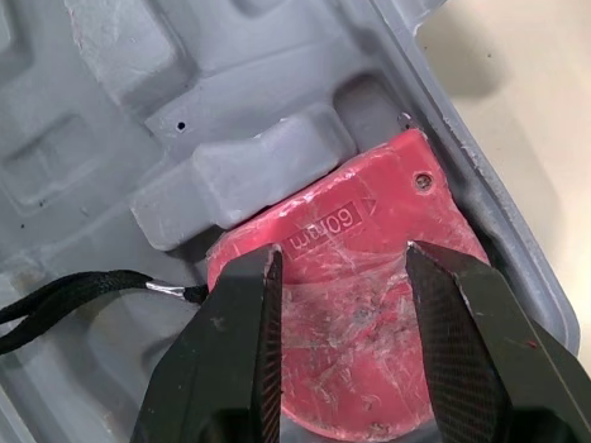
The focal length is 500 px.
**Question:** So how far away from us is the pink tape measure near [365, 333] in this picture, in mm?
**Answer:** around 99 mm

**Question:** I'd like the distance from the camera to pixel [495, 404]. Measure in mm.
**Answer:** around 60 mm

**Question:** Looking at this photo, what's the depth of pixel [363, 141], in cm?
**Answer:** around 11.1 cm

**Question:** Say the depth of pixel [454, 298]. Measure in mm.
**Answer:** around 74 mm

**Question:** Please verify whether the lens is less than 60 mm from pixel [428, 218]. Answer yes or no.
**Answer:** no

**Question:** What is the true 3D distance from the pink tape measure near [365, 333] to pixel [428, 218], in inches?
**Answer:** around 1.0 in

